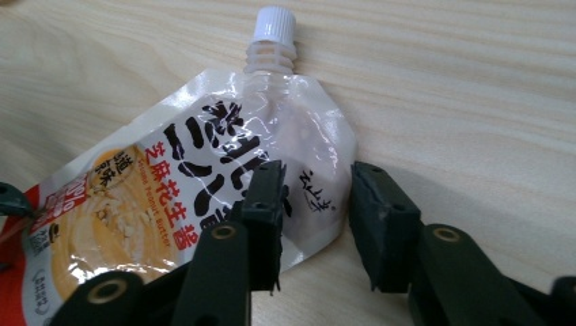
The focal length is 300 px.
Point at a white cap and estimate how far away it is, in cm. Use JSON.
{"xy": [276, 21], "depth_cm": 12.5}
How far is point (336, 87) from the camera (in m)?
0.13
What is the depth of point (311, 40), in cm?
13.7
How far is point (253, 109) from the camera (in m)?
0.13
